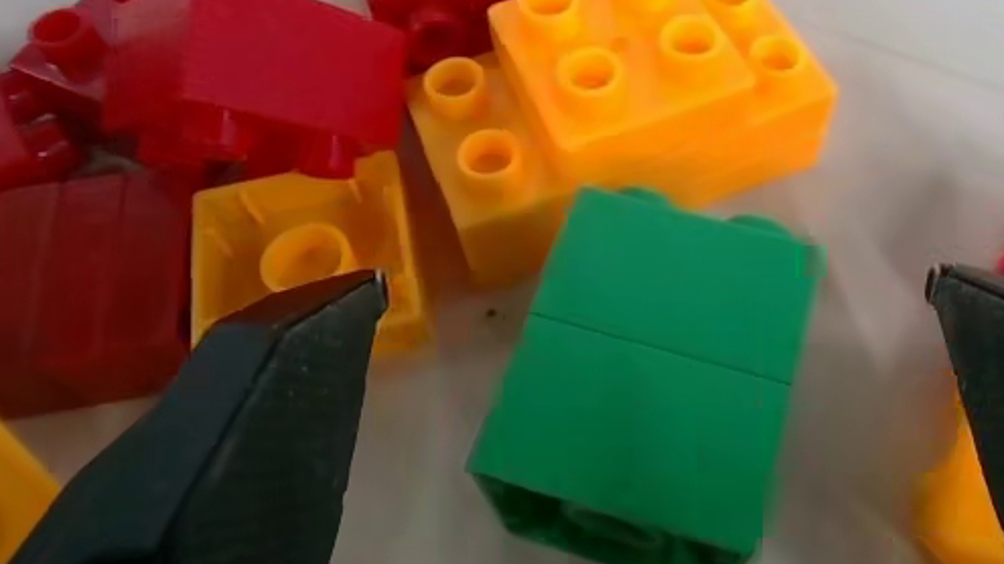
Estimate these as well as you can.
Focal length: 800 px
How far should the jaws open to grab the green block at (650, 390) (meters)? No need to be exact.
It measures about 0.03 meters.
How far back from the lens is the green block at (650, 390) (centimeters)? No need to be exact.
Somewhere near 10 centimeters.
